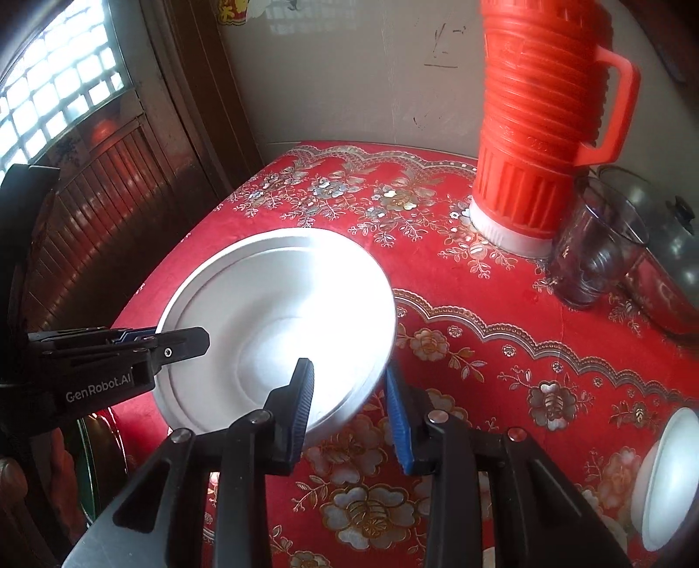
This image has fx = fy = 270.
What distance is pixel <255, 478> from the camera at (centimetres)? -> 5.3 cm
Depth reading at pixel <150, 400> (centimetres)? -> 20.4 cm
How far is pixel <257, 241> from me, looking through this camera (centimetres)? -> 17.9 cm
